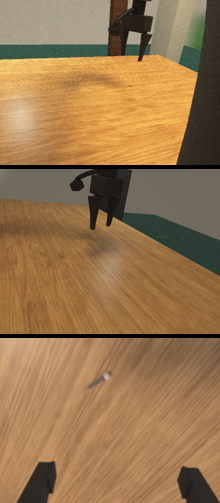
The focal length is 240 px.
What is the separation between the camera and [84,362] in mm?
219

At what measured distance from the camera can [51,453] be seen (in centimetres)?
27.9

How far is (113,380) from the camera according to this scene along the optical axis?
0.754 ft

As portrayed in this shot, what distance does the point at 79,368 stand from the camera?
0.22 metres

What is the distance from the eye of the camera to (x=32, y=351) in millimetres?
213

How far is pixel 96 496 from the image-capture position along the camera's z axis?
1.067 ft

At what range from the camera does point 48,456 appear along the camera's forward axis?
0.28 meters

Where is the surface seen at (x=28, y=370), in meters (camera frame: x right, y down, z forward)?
(-0.075, -0.046, 0.222)

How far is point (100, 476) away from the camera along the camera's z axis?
0.994 ft

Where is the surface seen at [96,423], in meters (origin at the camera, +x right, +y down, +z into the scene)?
(-0.015, 0.003, 0.257)

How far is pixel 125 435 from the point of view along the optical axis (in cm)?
26.6

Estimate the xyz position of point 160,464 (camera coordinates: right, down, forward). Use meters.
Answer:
(0.062, 0.054, 0.293)
